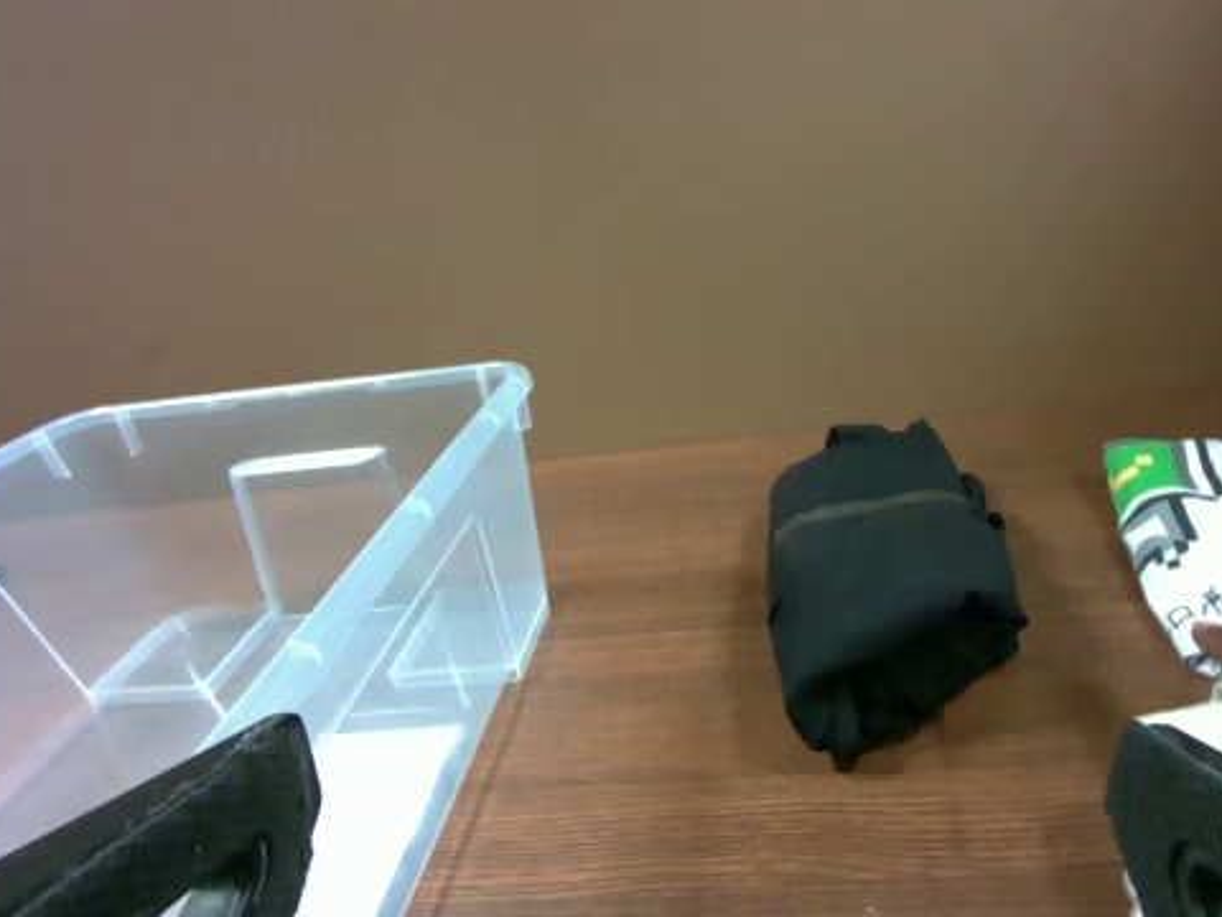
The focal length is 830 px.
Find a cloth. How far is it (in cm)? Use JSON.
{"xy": [897, 612], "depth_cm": 31.7}
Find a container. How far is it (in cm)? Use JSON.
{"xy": [258, 551], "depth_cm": 46.6}
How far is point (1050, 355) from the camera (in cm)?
60.4
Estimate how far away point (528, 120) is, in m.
0.535
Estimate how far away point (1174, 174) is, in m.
0.543
